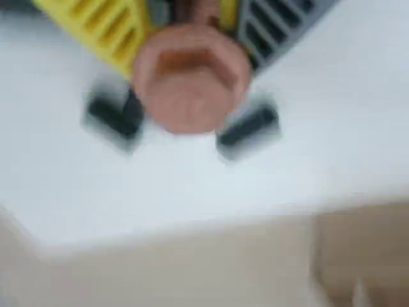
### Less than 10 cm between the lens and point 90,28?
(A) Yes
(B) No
A

